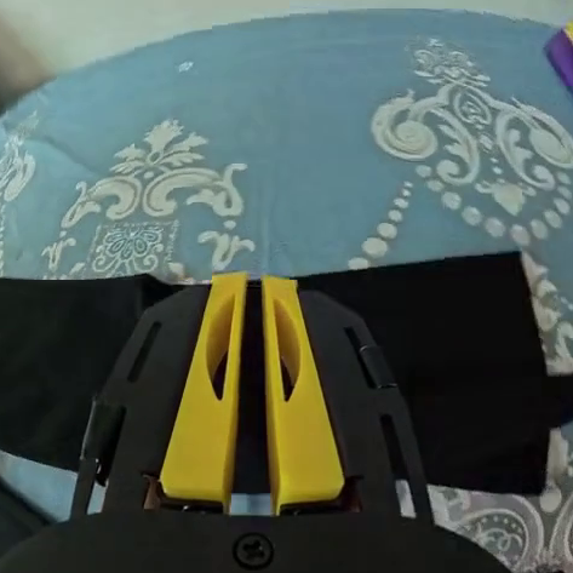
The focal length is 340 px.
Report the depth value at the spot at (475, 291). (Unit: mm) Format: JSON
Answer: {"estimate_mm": 226}
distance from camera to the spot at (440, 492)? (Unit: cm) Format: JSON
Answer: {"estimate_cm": 17.7}
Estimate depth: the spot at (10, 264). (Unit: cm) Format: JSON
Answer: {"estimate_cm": 33.4}
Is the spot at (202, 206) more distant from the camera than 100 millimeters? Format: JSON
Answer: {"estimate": true}
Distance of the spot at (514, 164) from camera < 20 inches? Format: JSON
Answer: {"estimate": true}
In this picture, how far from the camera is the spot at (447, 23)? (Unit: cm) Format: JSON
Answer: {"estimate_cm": 37.6}
